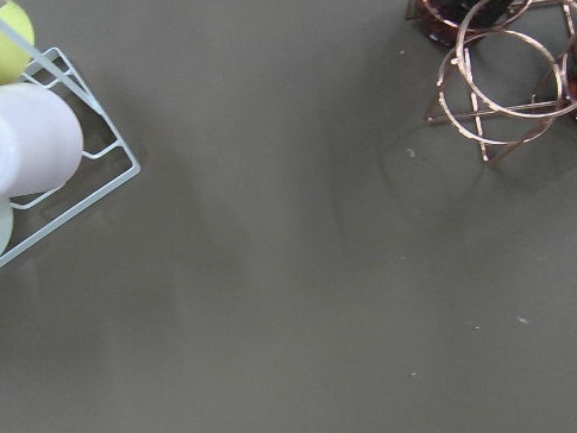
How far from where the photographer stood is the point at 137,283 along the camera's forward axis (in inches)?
17.69

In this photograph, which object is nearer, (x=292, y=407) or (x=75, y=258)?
(x=292, y=407)

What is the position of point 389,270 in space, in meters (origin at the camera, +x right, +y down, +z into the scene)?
(0.080, 0.043, 0.441)

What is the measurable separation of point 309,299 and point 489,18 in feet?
0.805

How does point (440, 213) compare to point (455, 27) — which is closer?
point (455, 27)

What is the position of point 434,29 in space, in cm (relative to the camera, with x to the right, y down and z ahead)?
(11.5, -14.7, 44.4)

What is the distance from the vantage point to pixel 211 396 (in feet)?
1.417

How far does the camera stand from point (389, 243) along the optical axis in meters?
0.445

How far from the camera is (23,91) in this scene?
1.134 ft

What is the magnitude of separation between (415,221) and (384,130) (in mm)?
80

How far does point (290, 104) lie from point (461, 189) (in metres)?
0.155

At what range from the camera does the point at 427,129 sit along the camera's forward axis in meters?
0.458

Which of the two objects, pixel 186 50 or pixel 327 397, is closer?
pixel 327 397

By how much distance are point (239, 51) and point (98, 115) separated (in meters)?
0.133

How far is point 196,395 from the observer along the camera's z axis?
43.3 centimetres

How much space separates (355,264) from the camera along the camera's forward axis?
1.454ft

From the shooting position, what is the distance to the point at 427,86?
0.464 metres

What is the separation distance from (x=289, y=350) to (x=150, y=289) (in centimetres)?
12.3

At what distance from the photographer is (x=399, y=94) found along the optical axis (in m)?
0.464

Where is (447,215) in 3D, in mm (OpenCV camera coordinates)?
(127, 0, 446)

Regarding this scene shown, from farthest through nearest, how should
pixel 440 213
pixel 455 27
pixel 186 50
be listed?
pixel 186 50 > pixel 440 213 > pixel 455 27

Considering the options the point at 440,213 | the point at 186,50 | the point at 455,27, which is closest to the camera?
the point at 455,27

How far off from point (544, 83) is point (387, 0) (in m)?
0.146
